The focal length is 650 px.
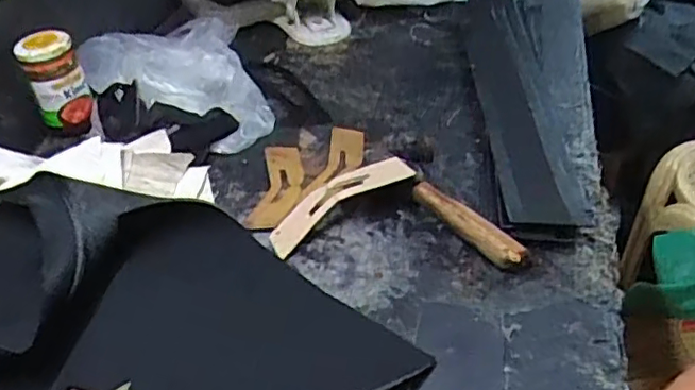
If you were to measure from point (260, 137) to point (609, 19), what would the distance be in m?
0.820

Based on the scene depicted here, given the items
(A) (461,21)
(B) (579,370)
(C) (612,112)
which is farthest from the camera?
(C) (612,112)

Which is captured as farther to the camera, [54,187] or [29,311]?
[54,187]

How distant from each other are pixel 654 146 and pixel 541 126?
72.7cm

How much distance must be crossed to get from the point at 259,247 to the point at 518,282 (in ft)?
0.747

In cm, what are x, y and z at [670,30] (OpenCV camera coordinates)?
(63.4, -32.4, 129.1)

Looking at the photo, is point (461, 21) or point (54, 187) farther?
point (461, 21)

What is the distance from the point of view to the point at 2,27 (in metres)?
0.722

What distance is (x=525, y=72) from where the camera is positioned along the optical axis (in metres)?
0.803

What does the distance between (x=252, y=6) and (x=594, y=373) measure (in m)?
0.686

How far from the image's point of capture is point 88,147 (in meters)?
0.673

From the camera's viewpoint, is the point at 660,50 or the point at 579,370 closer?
the point at 579,370

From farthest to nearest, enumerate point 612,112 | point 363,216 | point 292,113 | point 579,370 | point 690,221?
1. point 612,112
2. point 690,221
3. point 292,113
4. point 363,216
5. point 579,370

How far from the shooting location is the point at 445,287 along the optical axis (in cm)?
54.5

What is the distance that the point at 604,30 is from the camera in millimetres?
1227

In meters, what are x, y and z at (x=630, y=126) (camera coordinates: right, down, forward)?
(0.551, -0.132, 1.277)

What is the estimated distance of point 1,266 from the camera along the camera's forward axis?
498 millimetres

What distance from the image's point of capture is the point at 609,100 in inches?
48.04

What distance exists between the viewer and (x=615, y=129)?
1268mm

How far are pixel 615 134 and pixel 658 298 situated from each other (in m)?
0.370

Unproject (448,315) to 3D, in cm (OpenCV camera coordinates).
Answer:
(8.0, 9.5, 51.7)

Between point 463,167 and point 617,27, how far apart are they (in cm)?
75.1

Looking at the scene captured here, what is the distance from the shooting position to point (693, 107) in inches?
49.99
